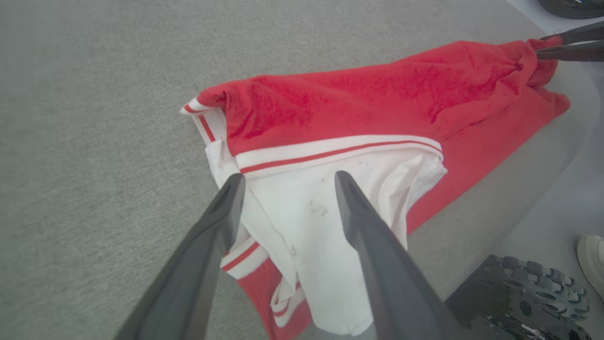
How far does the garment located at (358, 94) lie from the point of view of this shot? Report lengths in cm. Approximately 21.8 cm.
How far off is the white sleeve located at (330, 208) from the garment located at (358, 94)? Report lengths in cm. Approximately 11.8 cm.
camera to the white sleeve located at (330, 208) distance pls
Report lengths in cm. The depth is 15.6 cm.
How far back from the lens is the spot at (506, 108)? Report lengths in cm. About 25.4 cm from the camera.
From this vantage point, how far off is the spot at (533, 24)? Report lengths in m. 0.395 m, roughly.
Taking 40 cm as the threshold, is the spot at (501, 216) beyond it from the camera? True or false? false
